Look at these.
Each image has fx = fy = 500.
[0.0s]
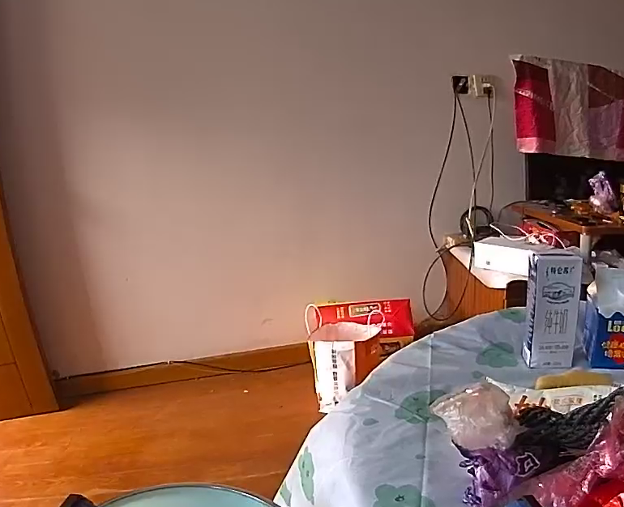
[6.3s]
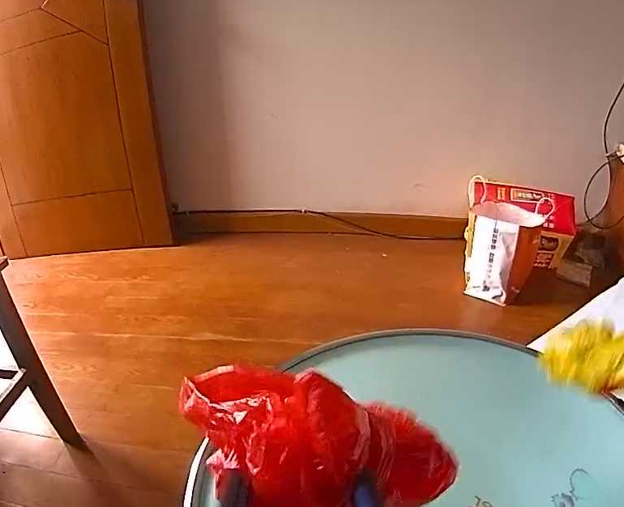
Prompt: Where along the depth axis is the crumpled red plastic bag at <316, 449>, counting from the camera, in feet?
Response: 0.4 feet

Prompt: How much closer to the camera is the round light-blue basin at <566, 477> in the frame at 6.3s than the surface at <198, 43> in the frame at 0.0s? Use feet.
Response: 4.6 feet

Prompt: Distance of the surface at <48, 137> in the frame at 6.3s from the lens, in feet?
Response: 5.3 feet

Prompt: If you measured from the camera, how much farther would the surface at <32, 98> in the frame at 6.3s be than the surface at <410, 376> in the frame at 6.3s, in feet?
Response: 4.1 feet

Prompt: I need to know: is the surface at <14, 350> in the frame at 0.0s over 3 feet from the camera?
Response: yes

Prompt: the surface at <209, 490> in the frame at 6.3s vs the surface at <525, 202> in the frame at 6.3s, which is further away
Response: the surface at <525, 202> in the frame at 6.3s

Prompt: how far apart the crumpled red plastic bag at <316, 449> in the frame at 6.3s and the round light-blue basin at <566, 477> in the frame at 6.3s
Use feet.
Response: 0.7 feet

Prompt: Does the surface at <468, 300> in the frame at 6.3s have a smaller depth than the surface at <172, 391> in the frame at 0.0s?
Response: yes

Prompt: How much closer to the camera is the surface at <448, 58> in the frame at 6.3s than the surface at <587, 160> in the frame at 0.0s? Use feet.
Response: 0.8 feet

